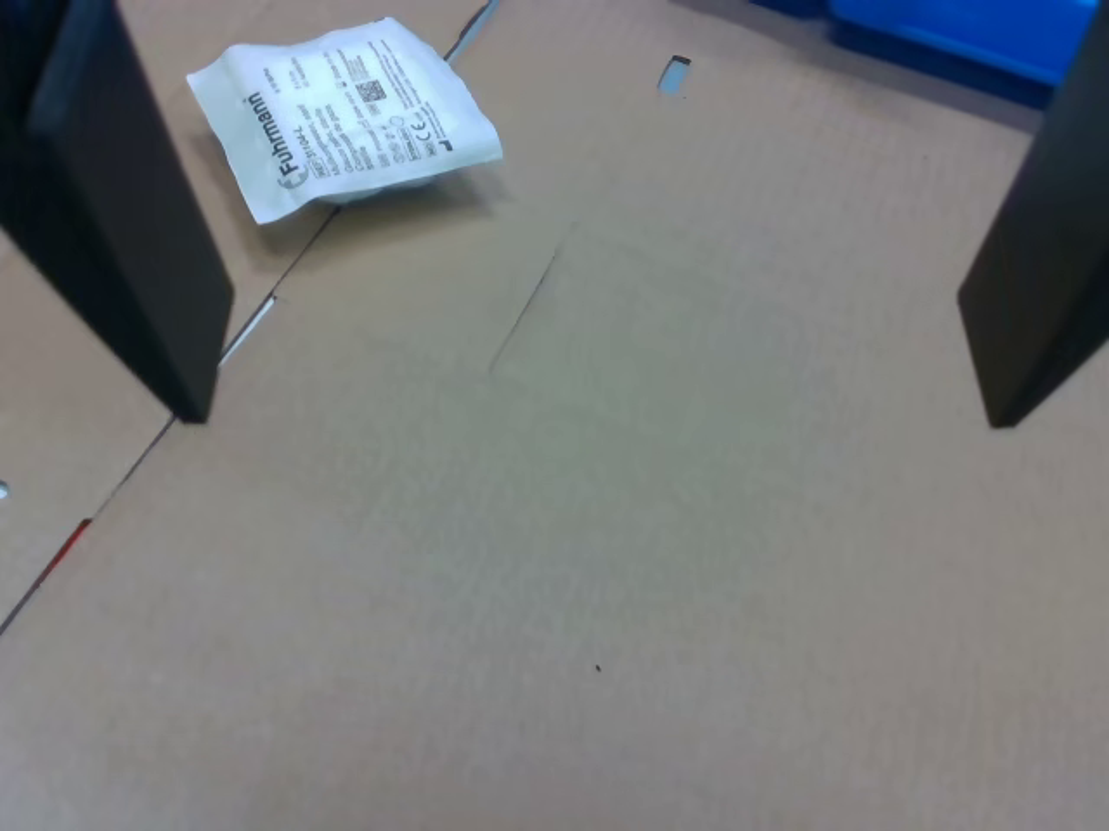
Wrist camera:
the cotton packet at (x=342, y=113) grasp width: 8.3 centimetres
